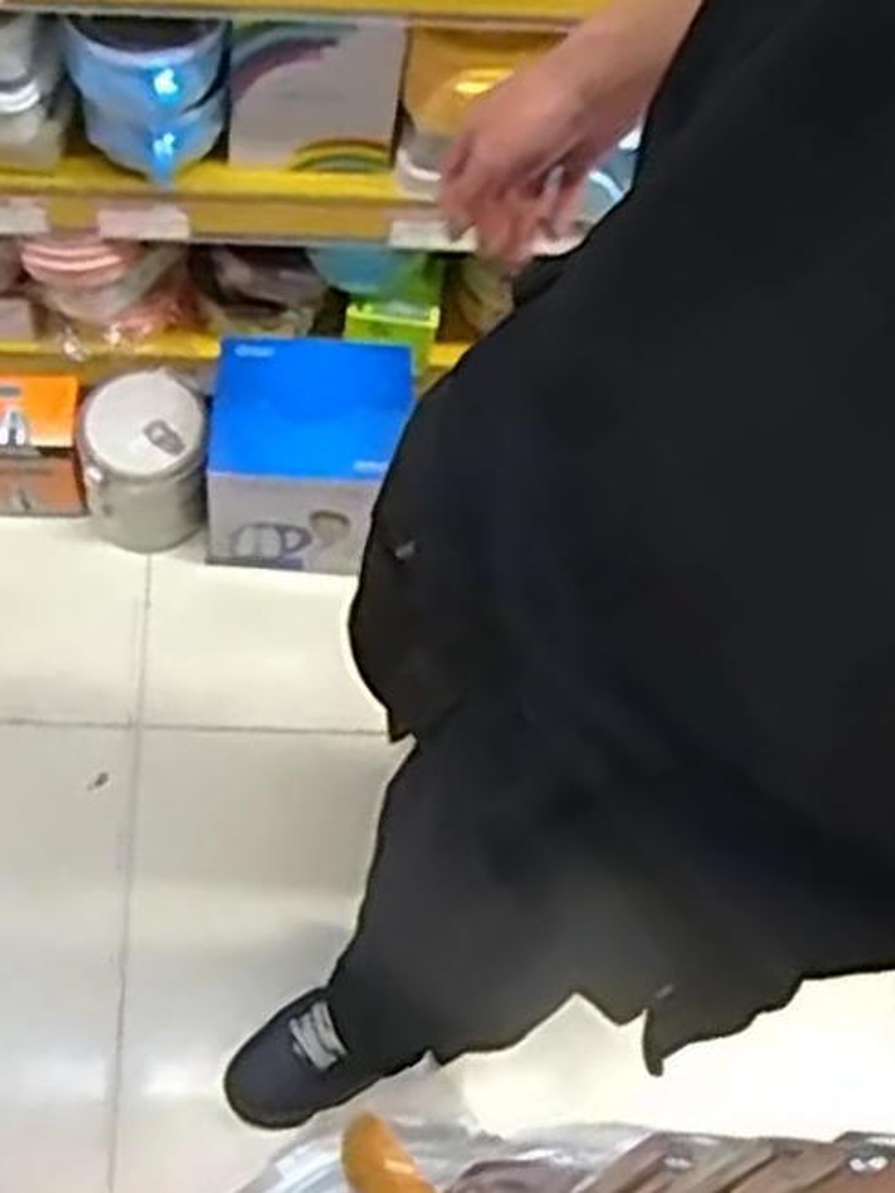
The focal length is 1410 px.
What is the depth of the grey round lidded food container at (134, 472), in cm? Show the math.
Edge pixels: (144, 369), (144, 554)
Physical size ≈ 20.2 cm
Apparent size = 554 − 369 = 185 px
Depth = focal length × physical size / apparent size = 1410 × 20.2 / 185 = 154.0 cm
